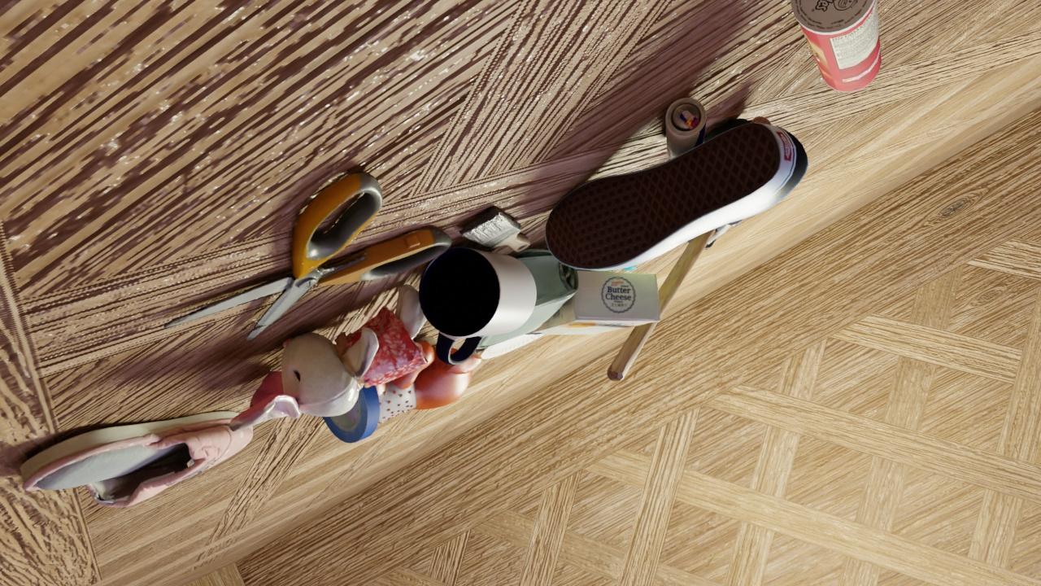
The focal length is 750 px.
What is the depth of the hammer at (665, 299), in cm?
96.3
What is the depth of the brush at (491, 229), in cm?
67.9
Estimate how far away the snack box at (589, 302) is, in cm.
92.2
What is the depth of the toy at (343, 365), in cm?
67.2
